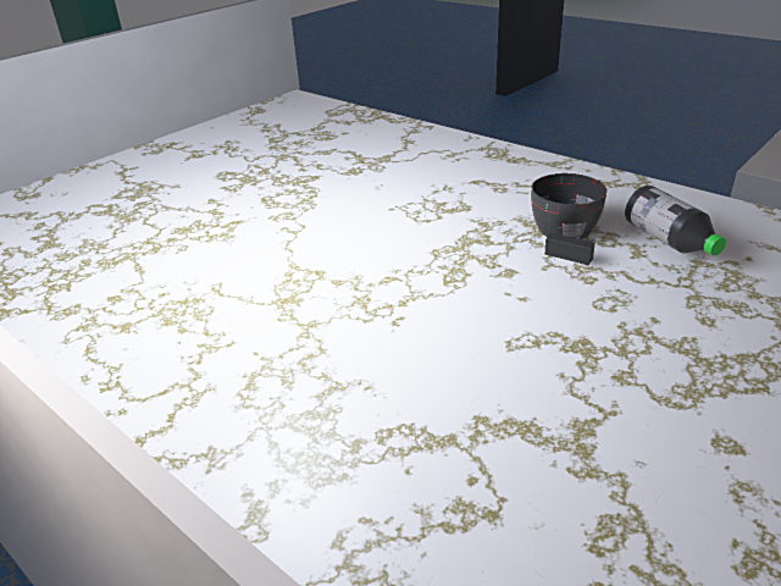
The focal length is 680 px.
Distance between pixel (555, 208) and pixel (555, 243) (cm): 5.7
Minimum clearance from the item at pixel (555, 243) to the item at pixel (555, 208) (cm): 2.0
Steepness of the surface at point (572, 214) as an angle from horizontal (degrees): 86
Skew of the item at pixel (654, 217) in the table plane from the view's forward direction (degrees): 23
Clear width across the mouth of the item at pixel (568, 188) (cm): 11.6
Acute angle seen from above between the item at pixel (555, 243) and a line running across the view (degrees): 32
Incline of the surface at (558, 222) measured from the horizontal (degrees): 79
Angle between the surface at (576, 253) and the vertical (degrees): 1
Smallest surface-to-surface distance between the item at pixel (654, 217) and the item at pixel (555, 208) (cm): 3.8
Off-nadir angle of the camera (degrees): 56
